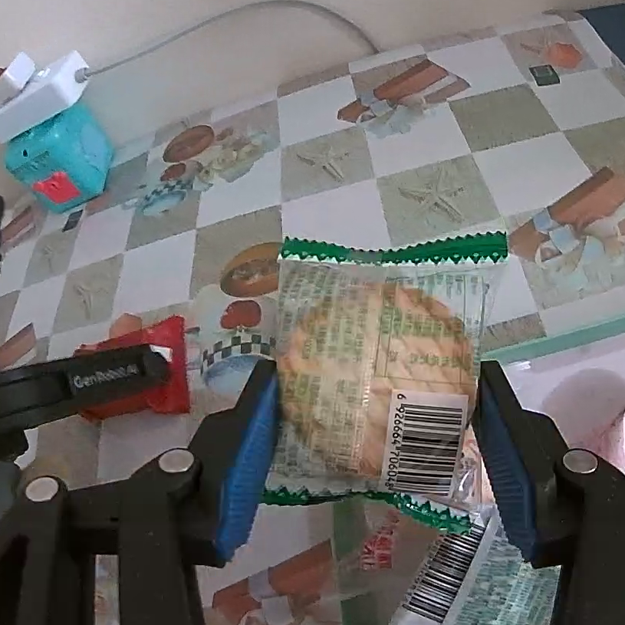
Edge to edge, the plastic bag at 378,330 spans 47 mm.
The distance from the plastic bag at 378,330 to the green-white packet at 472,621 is 90 mm.
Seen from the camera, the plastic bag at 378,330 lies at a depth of 111 mm.
